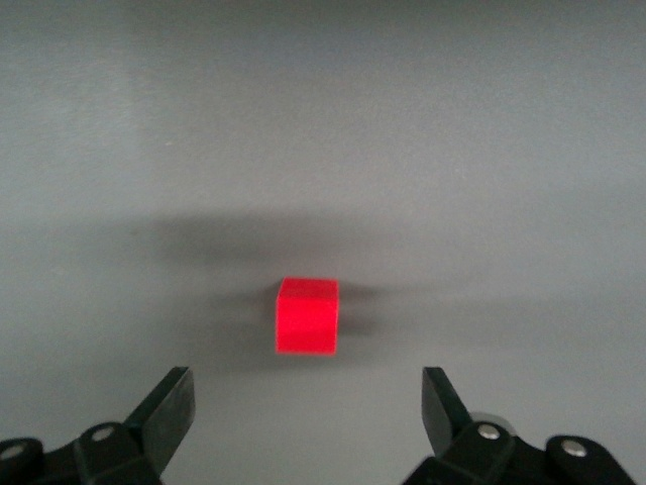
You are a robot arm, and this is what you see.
Query: Let's figure out how wide the red cube @ (x=308, y=302) is. Use millimetres. A rough figure will do. Spell it out.
Result: thirty-five millimetres
